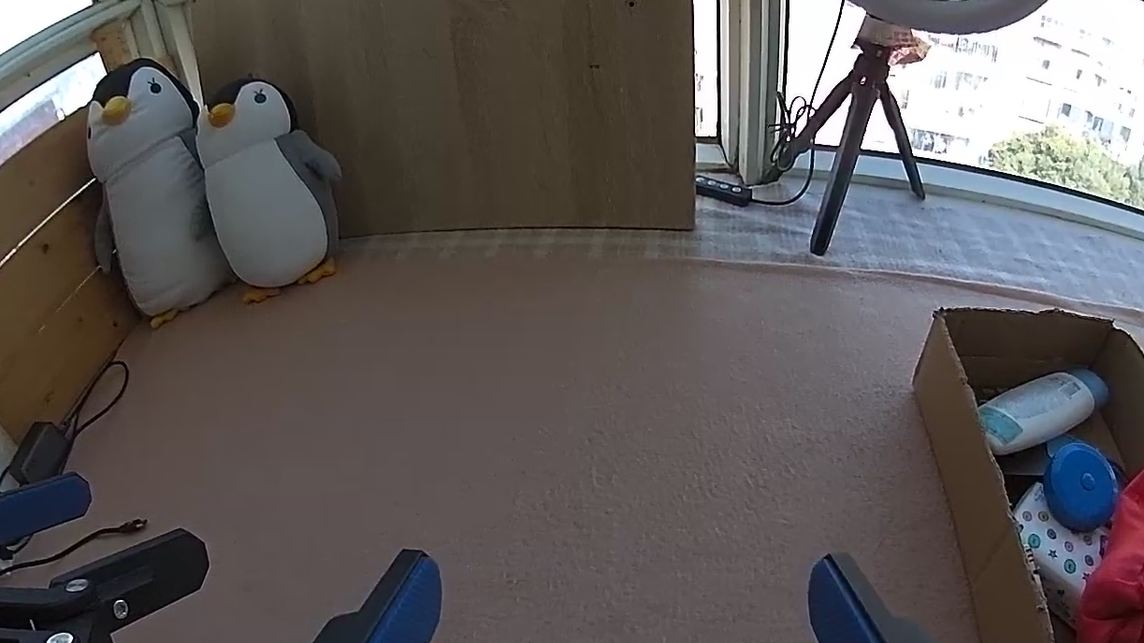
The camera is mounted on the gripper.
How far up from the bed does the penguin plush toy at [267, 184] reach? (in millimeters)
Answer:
The penguin plush toy at [267, 184] stands 197 millimetres high.
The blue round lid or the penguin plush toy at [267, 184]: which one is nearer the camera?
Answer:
For the blue round lid versus the penguin plush toy at [267, 184], closer to the camera is the blue round lid.
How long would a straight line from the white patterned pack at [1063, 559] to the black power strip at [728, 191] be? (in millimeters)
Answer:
Straight-line distance, the white patterned pack at [1063, 559] to the black power strip at [728, 191]: 443 millimetres.
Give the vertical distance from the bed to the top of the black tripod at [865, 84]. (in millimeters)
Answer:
The top of the black tripod at [865, 84] is 173 millimetres above the bed.
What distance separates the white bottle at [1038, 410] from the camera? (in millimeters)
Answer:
The depth of the white bottle at [1038, 410] is 274 millimetres.
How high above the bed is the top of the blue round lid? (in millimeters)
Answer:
The top of the blue round lid is 54 millimetres above the bed.
